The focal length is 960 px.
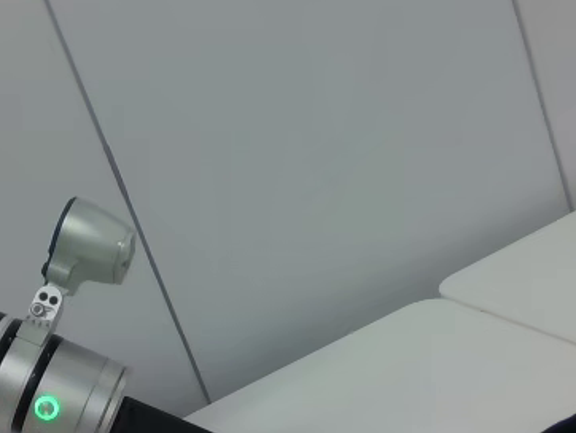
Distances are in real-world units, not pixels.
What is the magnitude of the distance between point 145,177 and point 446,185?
0.29 m

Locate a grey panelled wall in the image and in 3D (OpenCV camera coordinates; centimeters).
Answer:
(330, 66), at (3.8, -13.5, 86.7)

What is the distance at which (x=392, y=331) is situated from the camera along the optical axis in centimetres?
83.0

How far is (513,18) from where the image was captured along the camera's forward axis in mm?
912

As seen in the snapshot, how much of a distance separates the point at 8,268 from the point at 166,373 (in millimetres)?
176

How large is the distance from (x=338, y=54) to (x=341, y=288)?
0.720 feet

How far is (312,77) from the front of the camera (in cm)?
86.4

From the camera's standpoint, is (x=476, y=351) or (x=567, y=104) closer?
(x=476, y=351)

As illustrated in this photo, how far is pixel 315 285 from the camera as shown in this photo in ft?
2.99

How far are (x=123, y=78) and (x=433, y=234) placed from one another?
1.094 feet

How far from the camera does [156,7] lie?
0.81 m

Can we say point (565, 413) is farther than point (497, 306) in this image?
No

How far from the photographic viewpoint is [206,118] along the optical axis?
0.84 metres

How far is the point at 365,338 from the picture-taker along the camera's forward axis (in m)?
0.84

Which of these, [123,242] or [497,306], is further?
[497,306]

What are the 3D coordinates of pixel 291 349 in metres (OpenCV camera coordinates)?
(0.004, 0.126, 0.916)

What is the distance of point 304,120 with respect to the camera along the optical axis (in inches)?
34.30

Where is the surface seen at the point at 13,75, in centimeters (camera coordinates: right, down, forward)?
(-22.6, -11.7, 78.2)
